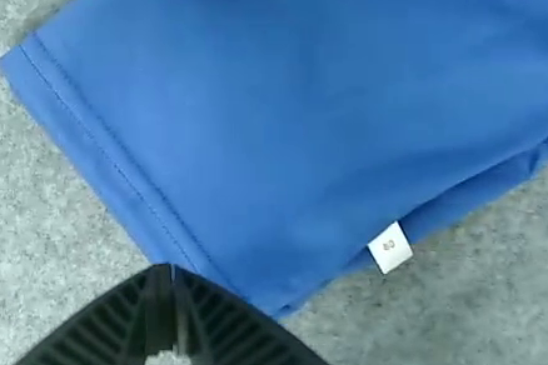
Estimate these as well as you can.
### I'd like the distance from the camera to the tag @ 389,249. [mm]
Roughly 228 mm.

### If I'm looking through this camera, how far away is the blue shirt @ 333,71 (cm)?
Roughly 21 cm.

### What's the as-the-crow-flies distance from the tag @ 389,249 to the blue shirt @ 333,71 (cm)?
Roughly 7 cm.

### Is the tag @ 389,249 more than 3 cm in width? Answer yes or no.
No.

